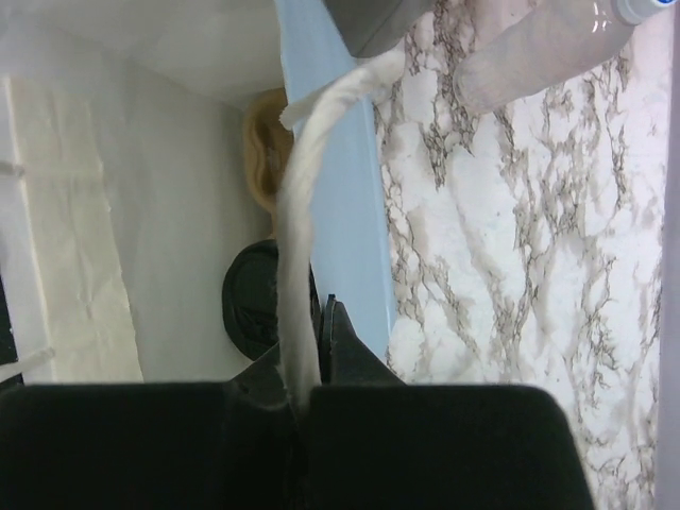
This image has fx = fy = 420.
Find which of the surface at (622, 340) and the surface at (561, 24) lies farther from the camera. Answer in JSON.
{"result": "surface at (622, 340)"}
how about the surface at (543, 22), is it farther than 0.5 meters from the camera
Answer in JSON.
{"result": false}
Find the depth of the surface at (563, 193). In m, please. Answer in JSON.
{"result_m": 0.50}
what depth is the surface at (176, 402) at
In m, please. Answer in JSON.
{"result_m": 0.03}
